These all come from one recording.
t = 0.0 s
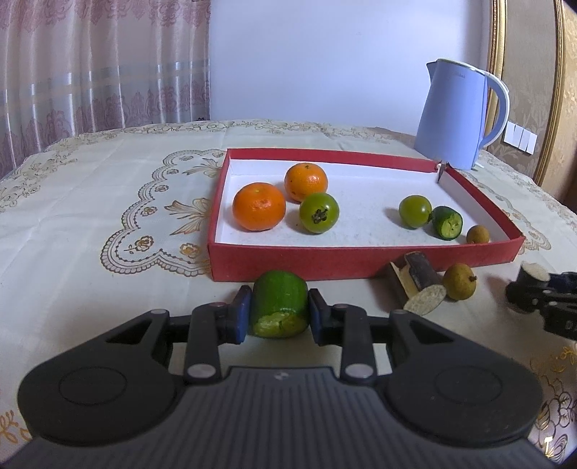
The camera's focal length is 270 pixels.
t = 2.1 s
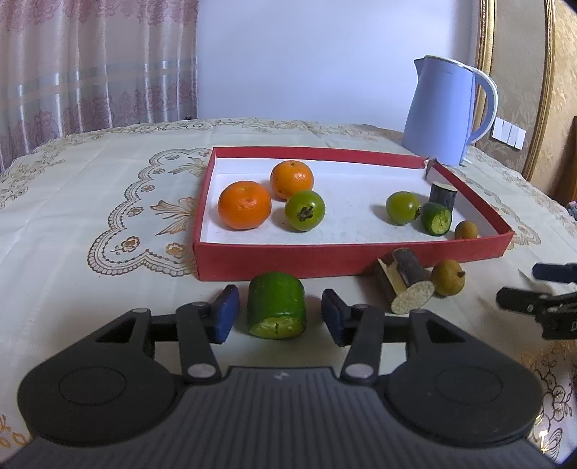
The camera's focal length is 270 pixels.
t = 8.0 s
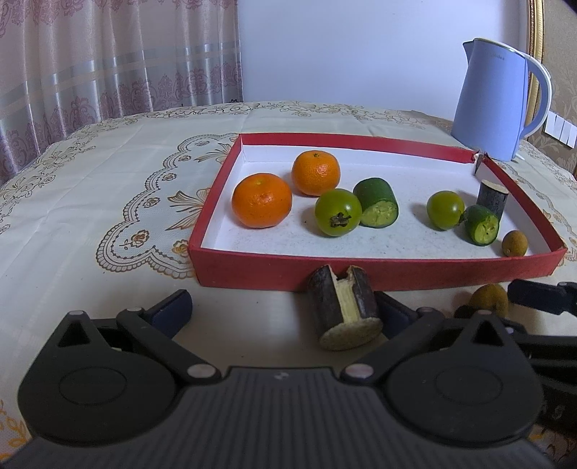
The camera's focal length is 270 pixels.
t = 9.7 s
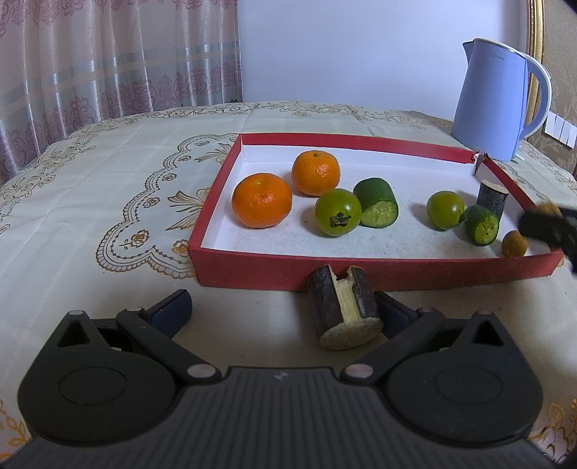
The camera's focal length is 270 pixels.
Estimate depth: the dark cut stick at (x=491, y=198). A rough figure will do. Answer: 8 inches
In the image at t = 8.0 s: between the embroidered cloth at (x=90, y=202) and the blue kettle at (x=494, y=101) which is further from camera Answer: The blue kettle
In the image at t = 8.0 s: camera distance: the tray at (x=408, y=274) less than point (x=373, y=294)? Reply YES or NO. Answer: NO
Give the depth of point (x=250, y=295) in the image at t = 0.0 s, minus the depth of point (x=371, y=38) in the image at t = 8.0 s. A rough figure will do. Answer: -27 inches
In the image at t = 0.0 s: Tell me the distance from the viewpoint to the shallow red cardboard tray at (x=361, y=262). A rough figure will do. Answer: 7 inches
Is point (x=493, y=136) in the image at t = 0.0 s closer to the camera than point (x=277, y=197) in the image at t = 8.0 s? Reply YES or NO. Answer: NO
